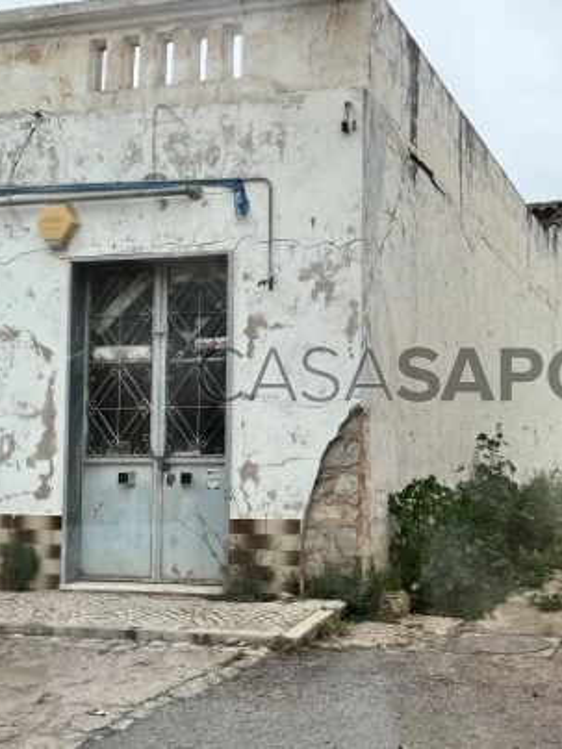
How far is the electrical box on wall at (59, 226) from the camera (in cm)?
719.9
